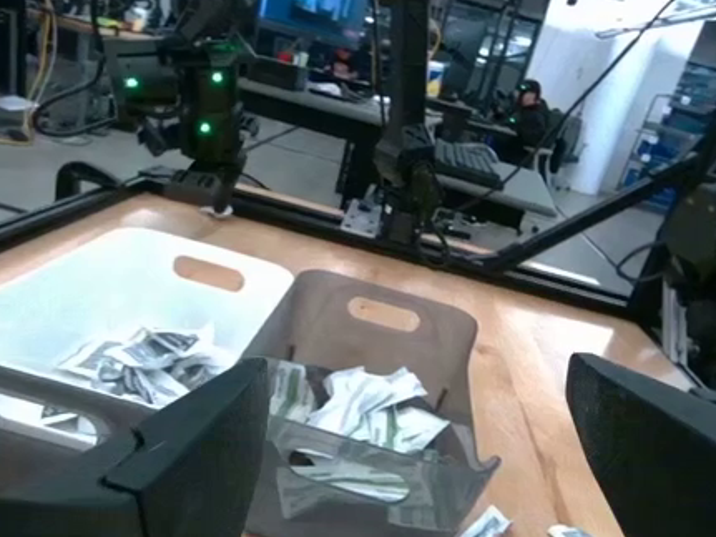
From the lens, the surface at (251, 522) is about 0.28m away.
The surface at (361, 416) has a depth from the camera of 0.35m.
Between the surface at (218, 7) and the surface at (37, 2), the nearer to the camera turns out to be the surface at (218, 7).
